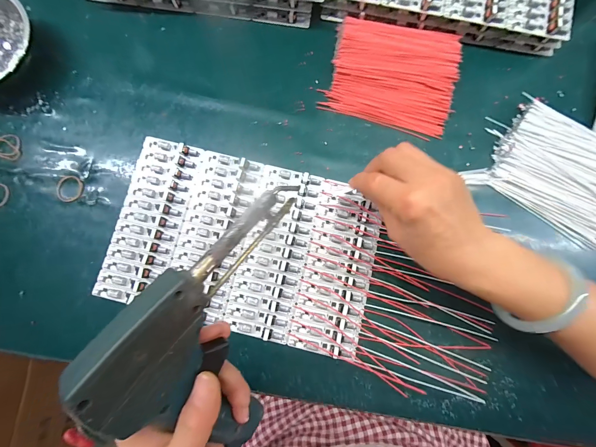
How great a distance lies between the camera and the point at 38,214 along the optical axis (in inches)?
12.83

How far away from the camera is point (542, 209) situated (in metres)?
0.323

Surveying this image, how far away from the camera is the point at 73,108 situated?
0.340 metres

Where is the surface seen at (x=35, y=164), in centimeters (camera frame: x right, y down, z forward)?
(-31.6, -7.1, 32.8)

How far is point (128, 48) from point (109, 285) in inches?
11.60

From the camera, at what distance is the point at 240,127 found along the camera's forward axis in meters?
0.338

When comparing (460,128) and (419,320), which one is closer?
(419,320)

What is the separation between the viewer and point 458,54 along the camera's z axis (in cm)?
32.6

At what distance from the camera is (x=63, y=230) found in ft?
1.061

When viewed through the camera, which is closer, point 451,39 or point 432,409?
point 432,409

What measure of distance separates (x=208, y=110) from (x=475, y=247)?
322 mm

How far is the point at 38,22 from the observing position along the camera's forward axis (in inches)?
13.79

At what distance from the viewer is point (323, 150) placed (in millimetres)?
332

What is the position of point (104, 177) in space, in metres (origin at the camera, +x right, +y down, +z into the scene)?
(-0.234, -0.055, 0.329)

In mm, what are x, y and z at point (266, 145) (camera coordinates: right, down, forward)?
(-39, -96, 334)

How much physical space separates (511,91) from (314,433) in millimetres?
486

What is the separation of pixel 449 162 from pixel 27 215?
20.12 inches

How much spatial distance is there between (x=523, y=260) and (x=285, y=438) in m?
0.340

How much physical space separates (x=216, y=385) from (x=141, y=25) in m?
0.423

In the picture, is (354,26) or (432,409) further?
(354,26)

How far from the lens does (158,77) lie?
0.343 metres
